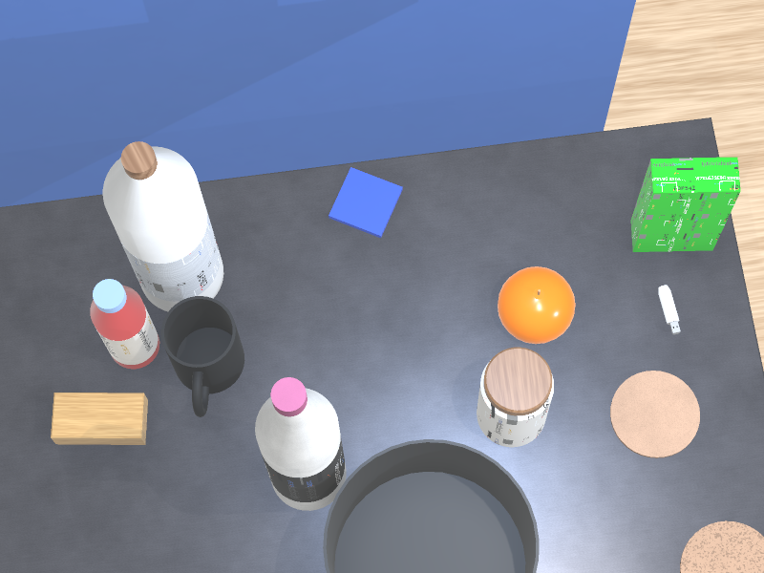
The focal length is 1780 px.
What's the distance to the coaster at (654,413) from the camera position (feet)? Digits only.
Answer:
5.9
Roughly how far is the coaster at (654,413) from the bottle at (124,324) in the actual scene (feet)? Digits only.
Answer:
1.8
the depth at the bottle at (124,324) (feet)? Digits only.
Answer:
5.6
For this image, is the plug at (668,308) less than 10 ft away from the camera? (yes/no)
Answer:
yes
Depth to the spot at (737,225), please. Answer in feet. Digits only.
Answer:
9.4
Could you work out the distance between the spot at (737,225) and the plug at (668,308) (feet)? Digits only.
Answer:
3.6
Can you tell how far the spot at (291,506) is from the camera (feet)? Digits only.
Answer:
5.8
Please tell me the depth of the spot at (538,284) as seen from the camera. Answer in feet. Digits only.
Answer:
5.8
